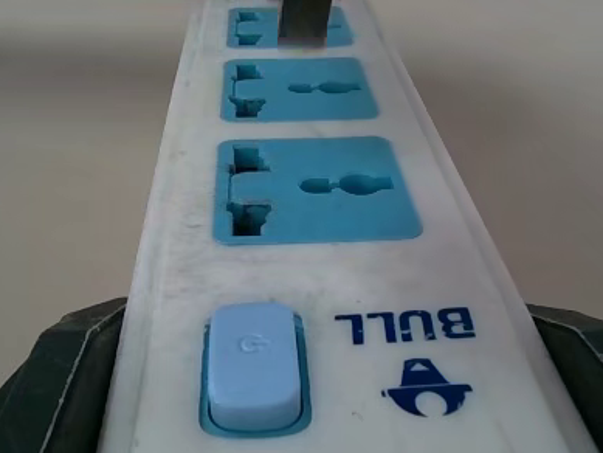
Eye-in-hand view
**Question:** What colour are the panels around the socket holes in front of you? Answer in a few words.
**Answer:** Blue

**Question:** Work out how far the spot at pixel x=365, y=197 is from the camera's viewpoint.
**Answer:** 10.3cm

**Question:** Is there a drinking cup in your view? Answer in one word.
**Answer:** No

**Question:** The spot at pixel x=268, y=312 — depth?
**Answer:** 7.6cm

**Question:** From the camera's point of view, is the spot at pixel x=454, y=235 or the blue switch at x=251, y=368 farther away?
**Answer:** The spot at pixel x=454, y=235

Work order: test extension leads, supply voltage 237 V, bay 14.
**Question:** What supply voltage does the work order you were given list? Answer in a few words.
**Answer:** 237 V

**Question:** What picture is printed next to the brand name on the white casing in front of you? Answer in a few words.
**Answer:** A bull's head logo

